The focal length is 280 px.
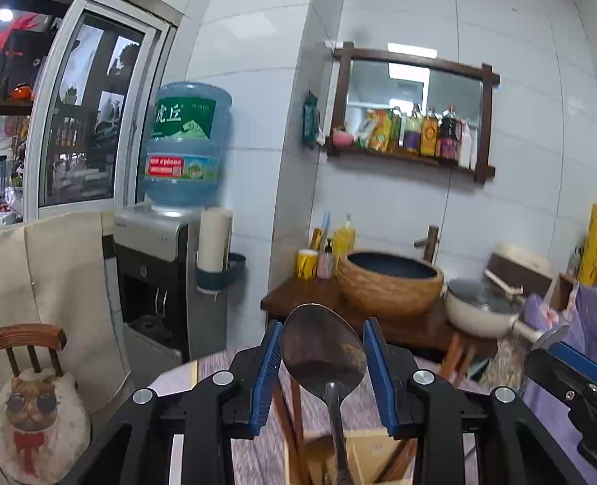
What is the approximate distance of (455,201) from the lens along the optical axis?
1049 mm

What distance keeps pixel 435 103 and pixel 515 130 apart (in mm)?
401

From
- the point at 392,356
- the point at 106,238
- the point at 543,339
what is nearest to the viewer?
the point at 392,356

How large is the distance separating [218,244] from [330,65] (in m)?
0.963

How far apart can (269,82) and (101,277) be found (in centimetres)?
86.9

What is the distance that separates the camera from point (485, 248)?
102.7 cm

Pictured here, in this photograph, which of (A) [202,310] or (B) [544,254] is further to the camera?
(B) [544,254]

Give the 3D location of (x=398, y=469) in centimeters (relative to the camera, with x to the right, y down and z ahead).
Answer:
(9.9, 23.9, 20.4)

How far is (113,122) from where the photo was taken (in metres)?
0.761

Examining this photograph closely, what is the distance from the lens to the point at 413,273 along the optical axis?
1007 mm

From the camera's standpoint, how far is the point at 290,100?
81.6 centimetres

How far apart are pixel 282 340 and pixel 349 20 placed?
1515 millimetres

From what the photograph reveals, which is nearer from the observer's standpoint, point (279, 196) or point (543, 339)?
point (543, 339)

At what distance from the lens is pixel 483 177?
950mm

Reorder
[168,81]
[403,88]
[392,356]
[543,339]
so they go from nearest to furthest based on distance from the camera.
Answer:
[392,356] → [543,339] → [168,81] → [403,88]

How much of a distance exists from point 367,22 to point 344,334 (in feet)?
4.881

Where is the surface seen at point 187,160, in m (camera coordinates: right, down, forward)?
(-0.324, -0.236, 0.731)

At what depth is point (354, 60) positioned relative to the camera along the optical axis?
1.080m

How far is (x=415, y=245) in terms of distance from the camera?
100.6 cm

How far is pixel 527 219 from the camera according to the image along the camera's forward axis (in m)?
0.936

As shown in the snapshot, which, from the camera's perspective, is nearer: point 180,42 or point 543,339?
point 543,339

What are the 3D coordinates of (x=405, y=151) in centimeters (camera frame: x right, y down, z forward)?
(42.5, -37.0, 101.4)

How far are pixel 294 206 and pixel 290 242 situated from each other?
141 mm
